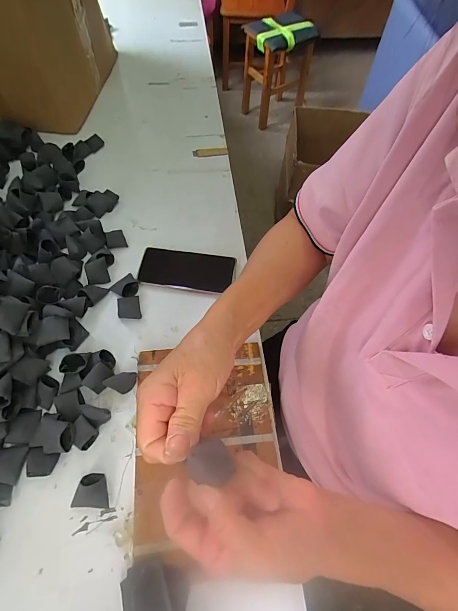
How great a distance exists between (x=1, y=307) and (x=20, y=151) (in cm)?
43.3

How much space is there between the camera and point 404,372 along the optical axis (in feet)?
0.795

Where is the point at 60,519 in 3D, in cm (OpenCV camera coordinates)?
(-20.2, 25.5, 38.1)

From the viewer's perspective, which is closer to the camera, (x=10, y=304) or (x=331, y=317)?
(x=331, y=317)

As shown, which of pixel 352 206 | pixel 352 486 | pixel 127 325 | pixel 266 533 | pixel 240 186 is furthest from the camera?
pixel 240 186

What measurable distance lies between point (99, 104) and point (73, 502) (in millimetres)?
822

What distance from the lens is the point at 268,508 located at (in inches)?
8.21

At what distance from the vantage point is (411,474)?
246mm

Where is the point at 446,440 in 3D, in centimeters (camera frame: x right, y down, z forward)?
(15.2, 9.5, 22.3)

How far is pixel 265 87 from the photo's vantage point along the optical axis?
1.795m

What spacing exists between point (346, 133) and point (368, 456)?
57.02 inches

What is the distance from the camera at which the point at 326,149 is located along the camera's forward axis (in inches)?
54.22

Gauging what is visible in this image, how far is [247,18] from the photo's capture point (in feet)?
5.996

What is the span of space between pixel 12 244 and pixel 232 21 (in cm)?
196.9

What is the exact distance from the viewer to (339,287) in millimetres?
285

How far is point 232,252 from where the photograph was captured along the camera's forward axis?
0.569m

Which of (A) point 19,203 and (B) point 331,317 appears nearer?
(B) point 331,317

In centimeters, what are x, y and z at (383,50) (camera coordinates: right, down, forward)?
(63.4, -104.6, 130.6)

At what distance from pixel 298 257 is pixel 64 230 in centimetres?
42.7

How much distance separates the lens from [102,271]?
0.533 m

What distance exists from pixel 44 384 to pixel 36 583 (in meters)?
0.220

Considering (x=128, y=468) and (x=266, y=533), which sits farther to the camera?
(x=128, y=468)

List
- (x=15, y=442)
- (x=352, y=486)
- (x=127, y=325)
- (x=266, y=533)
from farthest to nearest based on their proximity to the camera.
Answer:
1. (x=127, y=325)
2. (x=15, y=442)
3. (x=352, y=486)
4. (x=266, y=533)
